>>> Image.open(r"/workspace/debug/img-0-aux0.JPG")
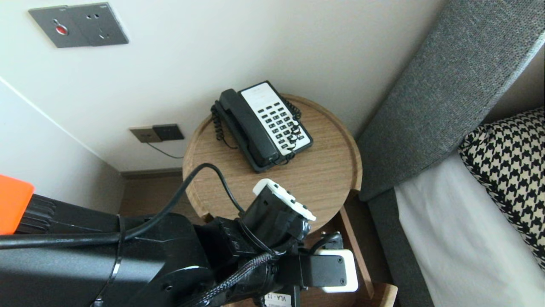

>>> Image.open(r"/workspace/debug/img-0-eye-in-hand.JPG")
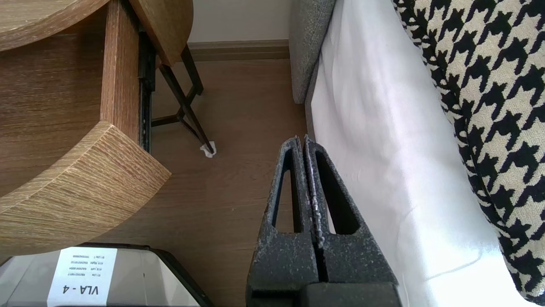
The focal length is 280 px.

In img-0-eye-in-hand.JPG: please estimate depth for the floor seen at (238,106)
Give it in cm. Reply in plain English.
The floor seen at (238,106) is at a depth of 94.8 cm.
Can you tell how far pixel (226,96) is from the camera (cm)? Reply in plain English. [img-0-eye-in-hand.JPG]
The range from the camera to pixel (226,96) is 96.9 cm.
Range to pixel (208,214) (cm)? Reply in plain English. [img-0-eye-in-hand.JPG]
The camera is separated from pixel (208,214) by 79.0 cm.
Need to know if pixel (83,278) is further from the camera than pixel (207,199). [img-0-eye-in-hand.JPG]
No
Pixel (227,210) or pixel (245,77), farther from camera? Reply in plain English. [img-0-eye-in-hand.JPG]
Between pixel (245,77) and pixel (227,210), the one that lies farther from the camera is pixel (245,77).
